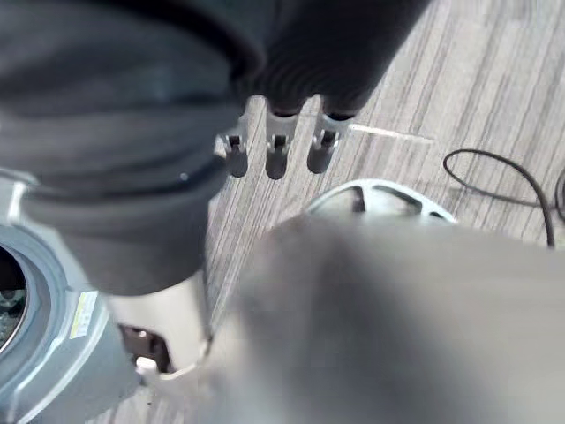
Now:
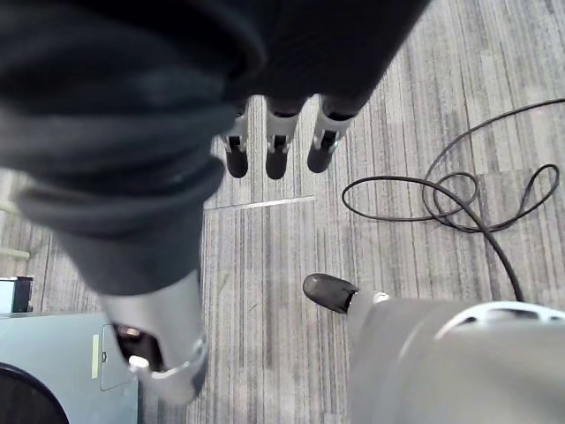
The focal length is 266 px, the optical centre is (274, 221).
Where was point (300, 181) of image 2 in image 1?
[423, 117]
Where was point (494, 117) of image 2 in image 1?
out of view
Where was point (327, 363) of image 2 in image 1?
hidden
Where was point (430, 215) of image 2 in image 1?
[560, 210]
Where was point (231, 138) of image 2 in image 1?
on the gripper
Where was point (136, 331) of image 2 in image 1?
on the gripper
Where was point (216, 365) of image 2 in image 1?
hidden
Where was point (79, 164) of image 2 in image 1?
on the gripper
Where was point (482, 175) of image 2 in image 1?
out of view
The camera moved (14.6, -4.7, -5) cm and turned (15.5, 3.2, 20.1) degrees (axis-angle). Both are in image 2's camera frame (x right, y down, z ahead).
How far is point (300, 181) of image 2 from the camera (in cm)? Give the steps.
Same point in image 1: (423, 117)
Lens distortion: small
Corrected for the turn = (423, 117) rotated by (-15.5, -3.2, -20.1) degrees = (365, 157)
Parallax in x = 365 - 300 = 65 px
Pixels from centre = 365 - 274 = 91 px
Depth = (focal length * move right - pixels from centre * move ahead) / parallax = (266 * 14.6 - 91 * (-5)) / 65 = (3883.6 - (-455)) / 65 = 4338.6 / 65 = 66.7 cm
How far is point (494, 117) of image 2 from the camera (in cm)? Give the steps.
Same point in image 1: out of view, so can't triangulate
Depth by eye ~ 53.9 cm
